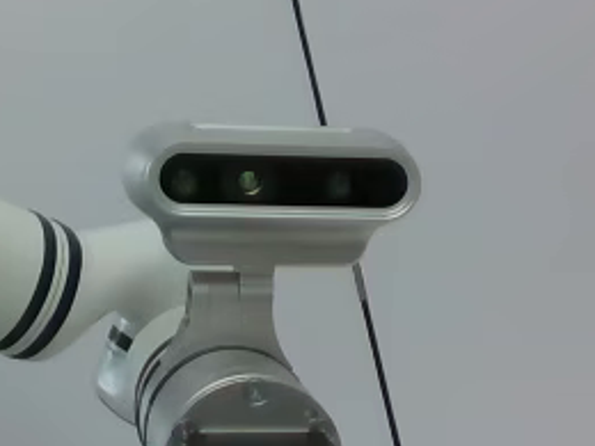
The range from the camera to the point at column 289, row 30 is 82 cm.
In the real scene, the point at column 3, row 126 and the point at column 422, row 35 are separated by 25 cm, point to point.
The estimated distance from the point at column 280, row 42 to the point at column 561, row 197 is 19 cm.
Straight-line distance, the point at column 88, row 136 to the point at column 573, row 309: 31 cm.
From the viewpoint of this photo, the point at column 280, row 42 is 82 cm away.
